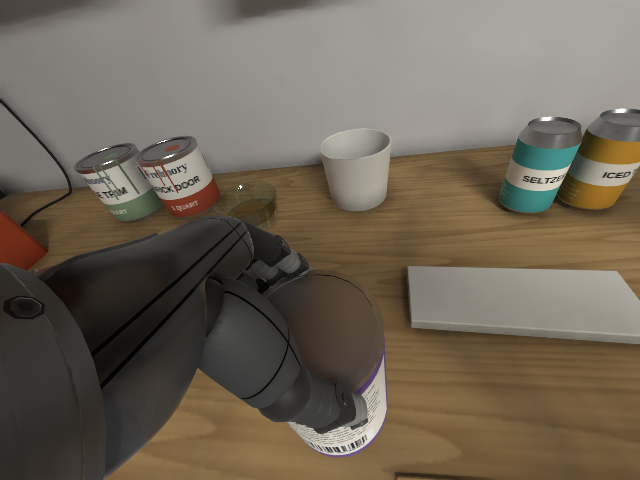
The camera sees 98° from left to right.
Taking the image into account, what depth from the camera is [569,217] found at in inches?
15.45

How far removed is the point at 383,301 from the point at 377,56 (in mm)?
422

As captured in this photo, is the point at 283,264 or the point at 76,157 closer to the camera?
the point at 283,264

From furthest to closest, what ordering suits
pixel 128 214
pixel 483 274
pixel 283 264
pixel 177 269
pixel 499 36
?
pixel 128 214, pixel 499 36, pixel 483 274, pixel 283 264, pixel 177 269

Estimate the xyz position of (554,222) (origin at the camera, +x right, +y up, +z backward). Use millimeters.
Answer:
(330, 25, -390)

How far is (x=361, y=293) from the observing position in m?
0.15

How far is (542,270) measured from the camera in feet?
1.04

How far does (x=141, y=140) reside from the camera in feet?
2.10

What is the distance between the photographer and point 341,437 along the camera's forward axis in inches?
6.02

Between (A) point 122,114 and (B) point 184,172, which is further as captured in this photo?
(A) point 122,114

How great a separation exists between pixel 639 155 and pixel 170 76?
738 millimetres

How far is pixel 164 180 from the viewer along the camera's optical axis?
0.49 meters

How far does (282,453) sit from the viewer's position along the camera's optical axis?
0.24 metres

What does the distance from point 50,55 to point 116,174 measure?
0.931 feet

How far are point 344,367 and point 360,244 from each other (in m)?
0.30

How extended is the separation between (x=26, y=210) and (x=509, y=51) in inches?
43.55

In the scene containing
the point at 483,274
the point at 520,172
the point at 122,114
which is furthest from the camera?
the point at 122,114

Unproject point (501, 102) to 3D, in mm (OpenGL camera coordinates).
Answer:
(336, 254, -512)

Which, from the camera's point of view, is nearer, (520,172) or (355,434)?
(355,434)

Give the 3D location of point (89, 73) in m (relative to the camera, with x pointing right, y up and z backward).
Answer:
(-0.460, 0.332, -0.553)

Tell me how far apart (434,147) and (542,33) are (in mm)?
225

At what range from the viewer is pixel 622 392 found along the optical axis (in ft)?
0.78

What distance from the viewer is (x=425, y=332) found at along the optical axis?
30.2cm
